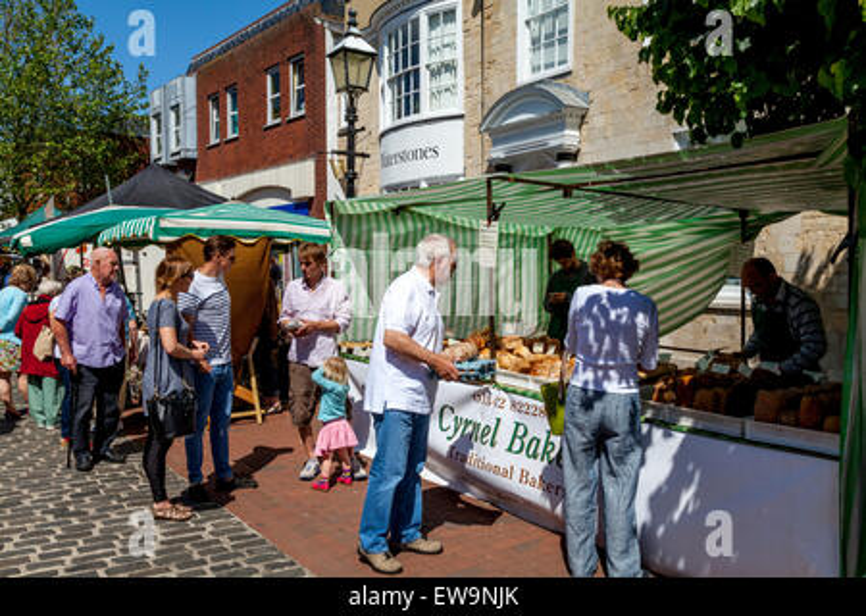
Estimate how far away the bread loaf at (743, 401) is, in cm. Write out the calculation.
Opposite edges: (745, 379), (737, 417)
Actual span ~ 21.7 cm
Apparent span = sqrt((745 - 737)**2 + (417 - 379)**2) = 39 px
Focal length ~ 670 px
Depth = focal length * actual span / apparent span = 670 * 21.7 / 39 = 372.8 cm
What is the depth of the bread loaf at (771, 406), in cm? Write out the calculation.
Opposite edges: (769, 389), (769, 423)
Actual span ~ 17.4 cm
Apparent span = 423 - 389 = 34 px
Depth = focal length * actual span / apparent span = 670 * 17.4 / 34 = 342.9 cm
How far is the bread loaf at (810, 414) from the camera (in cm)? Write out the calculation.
Opposite edges: (810, 394), (810, 429)
Actual span ~ 17.3 cm
Apparent span = 429 - 394 = 35 px
Depth = focal length * actual span / apparent span = 670 * 17.3 / 35 = 331.2 cm
